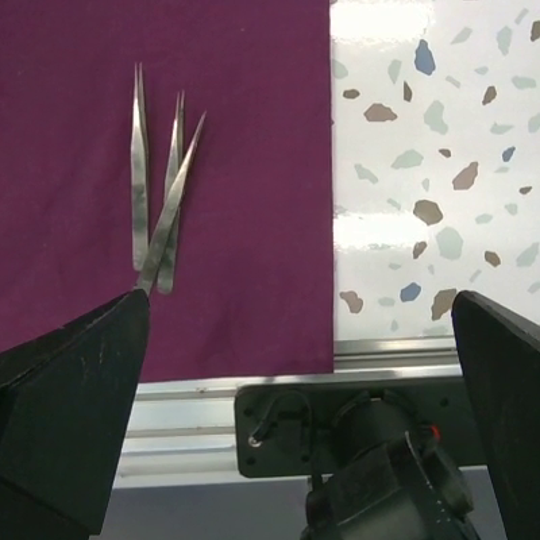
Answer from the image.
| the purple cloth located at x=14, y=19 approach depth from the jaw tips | 8.7 inches. |
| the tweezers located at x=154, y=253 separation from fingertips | 8.7 inches. |
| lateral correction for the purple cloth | Left. |
